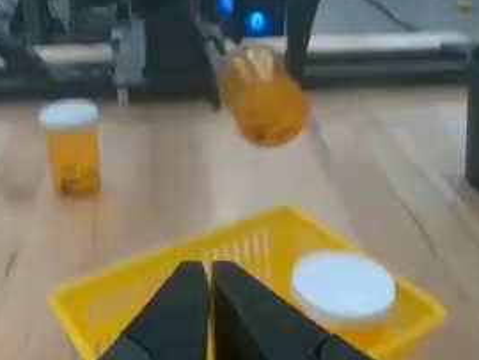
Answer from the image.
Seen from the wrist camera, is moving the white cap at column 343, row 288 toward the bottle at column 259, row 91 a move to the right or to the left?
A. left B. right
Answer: A. left
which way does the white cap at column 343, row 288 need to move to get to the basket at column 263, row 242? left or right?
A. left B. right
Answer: A. left
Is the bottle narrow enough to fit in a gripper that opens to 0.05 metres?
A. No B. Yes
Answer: B. Yes
